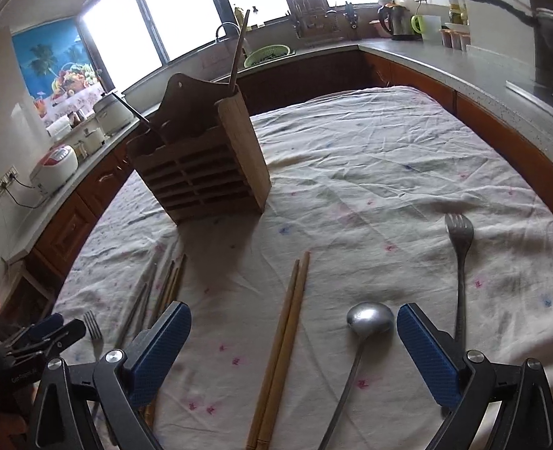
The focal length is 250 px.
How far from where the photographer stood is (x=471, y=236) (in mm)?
165

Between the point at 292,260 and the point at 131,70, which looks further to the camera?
the point at 131,70

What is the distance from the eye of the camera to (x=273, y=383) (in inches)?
6.04

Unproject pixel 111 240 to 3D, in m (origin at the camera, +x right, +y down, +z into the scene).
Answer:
(-0.306, 0.027, 0.388)

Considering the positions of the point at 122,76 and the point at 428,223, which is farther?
the point at 122,76

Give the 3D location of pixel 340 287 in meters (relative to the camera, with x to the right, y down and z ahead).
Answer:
(0.052, 0.051, 0.195)

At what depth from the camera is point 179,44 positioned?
162.3 centimetres

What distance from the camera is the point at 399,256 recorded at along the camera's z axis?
0.194m

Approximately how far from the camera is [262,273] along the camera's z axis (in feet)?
0.758

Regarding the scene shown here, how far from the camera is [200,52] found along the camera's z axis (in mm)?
1530

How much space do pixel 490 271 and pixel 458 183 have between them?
0.120m

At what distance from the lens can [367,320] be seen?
0.526 feet

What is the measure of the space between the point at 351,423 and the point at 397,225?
0.176 m

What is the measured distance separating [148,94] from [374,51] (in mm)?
1887

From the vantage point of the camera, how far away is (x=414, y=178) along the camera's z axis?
0.252m

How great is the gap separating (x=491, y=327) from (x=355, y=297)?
11.6 centimetres

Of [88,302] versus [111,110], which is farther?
[111,110]

